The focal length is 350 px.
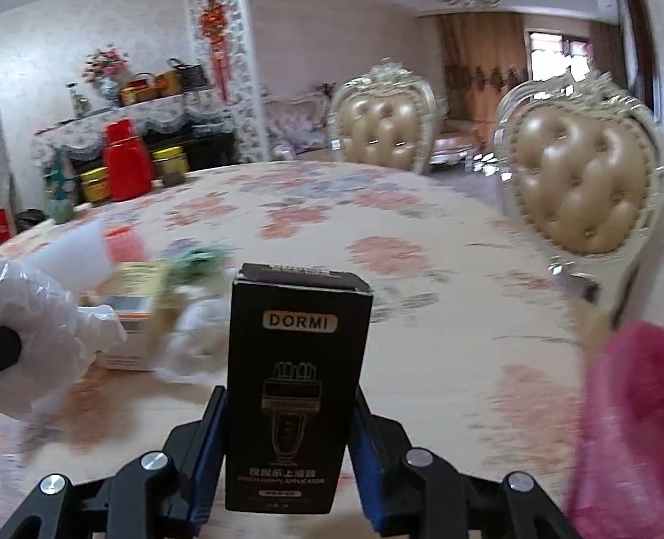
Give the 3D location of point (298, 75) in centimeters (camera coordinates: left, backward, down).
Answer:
(30.3, -349.5, -218.3)

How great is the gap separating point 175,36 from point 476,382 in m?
3.501

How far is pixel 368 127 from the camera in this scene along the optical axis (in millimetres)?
1350

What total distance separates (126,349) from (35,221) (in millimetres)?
2660

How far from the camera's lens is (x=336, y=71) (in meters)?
3.809

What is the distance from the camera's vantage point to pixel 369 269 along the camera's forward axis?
375 mm

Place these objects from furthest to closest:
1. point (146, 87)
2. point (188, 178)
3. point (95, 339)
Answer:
point (146, 87), point (188, 178), point (95, 339)

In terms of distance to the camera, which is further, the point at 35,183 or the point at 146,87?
the point at 146,87

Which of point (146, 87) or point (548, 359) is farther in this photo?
point (146, 87)

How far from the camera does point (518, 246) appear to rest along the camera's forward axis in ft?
1.375

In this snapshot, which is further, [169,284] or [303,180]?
[303,180]

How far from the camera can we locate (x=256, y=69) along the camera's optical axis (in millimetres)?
2256

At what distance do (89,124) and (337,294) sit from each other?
2.809 meters

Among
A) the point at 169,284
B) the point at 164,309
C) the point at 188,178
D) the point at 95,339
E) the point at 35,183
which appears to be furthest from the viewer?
the point at 35,183

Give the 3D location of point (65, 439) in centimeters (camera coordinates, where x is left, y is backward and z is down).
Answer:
(18.7, -17.4, 11.8)

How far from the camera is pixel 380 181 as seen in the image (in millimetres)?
743

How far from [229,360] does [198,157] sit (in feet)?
9.350

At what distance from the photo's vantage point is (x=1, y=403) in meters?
0.103

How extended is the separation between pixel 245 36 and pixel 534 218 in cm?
232.5

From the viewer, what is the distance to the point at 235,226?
54.0 cm

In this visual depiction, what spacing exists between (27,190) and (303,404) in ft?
10.048

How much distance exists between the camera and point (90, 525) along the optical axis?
4.9cm

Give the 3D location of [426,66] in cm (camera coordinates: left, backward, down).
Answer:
(-162.8, -494.2, -336.1)
